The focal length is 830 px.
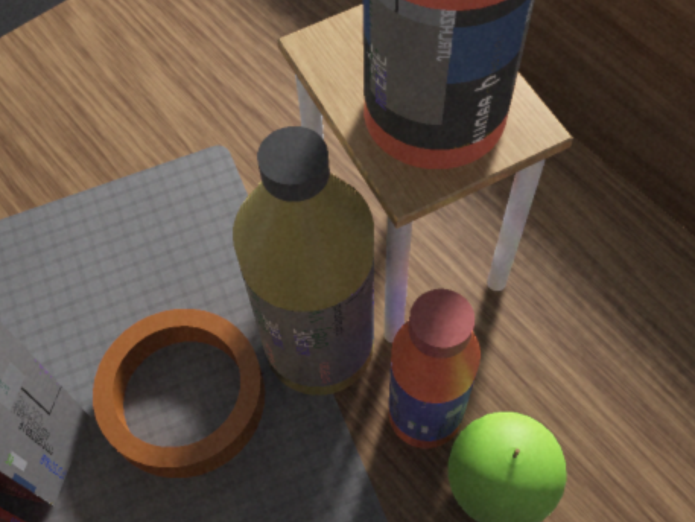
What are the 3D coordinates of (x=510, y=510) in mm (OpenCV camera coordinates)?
(84, 128, 424)

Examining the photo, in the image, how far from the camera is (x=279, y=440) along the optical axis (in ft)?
1.619

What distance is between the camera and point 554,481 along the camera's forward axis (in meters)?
0.429

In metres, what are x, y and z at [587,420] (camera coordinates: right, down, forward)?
(0.144, 0.096, 0.496)

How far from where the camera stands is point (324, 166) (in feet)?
1.134

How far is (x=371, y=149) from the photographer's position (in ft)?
1.305

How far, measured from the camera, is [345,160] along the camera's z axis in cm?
59.2

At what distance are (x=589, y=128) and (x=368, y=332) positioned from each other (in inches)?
12.72

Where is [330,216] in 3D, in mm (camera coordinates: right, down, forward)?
(-7, -20, 371)

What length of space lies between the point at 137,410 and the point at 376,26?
0.288m

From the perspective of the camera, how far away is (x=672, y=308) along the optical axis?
0.530 metres

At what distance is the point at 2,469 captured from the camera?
16.15 inches

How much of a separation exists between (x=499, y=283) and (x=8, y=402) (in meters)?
0.297

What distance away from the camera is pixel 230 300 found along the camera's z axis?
21.26 inches

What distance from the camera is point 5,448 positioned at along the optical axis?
0.409m
